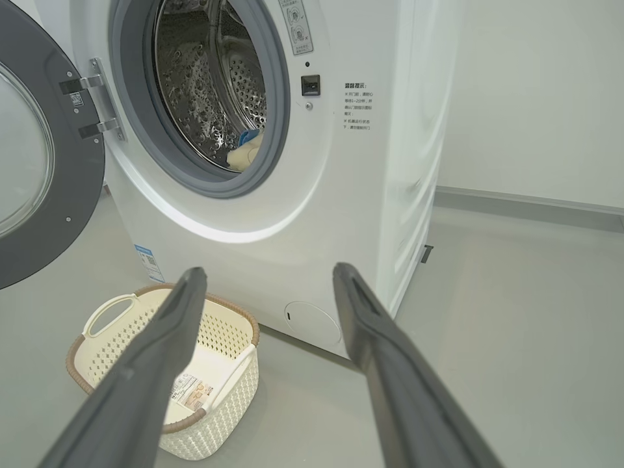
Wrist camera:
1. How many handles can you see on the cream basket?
Two
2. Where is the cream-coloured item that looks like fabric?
Inside the washing machine drum
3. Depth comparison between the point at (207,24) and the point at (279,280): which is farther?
The point at (207,24).
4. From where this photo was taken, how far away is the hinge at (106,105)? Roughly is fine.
51 cm.
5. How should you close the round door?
Push its free edge gently so it swings on its hinge, keeping your fingers clear of the opening.
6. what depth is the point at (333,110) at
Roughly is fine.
35 cm.
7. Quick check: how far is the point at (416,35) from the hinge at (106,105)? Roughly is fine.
49 cm.
